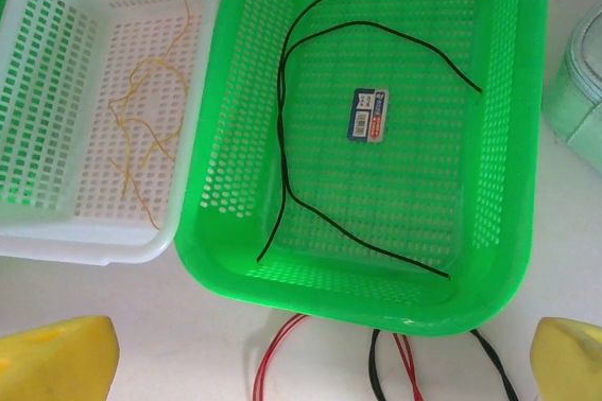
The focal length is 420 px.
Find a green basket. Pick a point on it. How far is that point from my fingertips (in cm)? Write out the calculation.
Where the fingertips would meet: at (324, 337), depth ≈ 9.4 cm
Green basket: at (440, 194), depth ≈ 37.3 cm
Ahead = object depth − fingertip depth = 37.3 − 9.4 = 27.9 cm
Right of the fingertips ≈ 10.7 cm
Down from the fingertips ≈ -2.8 cm
Straight-line distance = √(ahead² + right² + down²) = √(27.9² + 10.7² + (-2.8)²) = 30.0 cm
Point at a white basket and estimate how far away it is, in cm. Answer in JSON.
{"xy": [95, 3], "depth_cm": 51.9}
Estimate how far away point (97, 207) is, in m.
0.48
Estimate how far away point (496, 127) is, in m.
0.33
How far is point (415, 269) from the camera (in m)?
0.36
